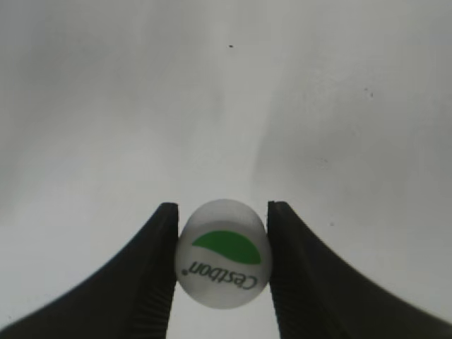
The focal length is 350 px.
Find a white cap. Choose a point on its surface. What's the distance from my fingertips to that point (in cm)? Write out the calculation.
Where the fingertips would meet: pixel (224, 229), depth ≈ 12.1 cm
White cap: pixel (223, 258), depth ≈ 10.0 cm
Ahead = object depth - fingertip depth = 10.0 - 12.1 = -2.1 cm
Right of the fingertips ≈ 0.0 cm
Down from the fingertips ≈ 0.4 cm
Straight-line distance = √(ahead² + right² + down²) = √((-2.1)² + 0.0² + 0.4²) = 2.1 cm
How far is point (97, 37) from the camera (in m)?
0.171
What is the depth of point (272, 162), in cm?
17.9
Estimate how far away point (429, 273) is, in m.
0.186
